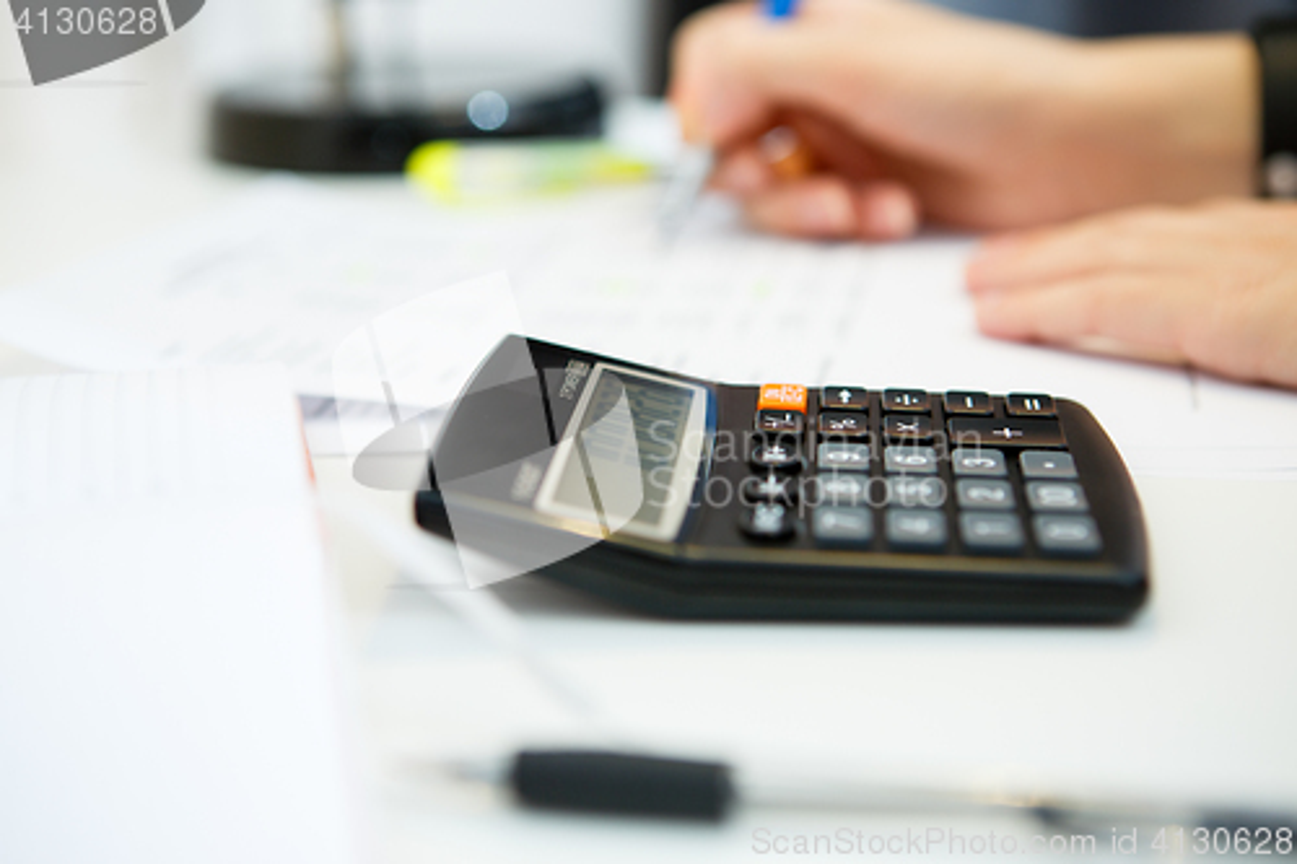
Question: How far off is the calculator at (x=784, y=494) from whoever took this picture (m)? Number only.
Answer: 0.264

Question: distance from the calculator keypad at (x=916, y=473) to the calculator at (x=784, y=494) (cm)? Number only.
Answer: 2.7

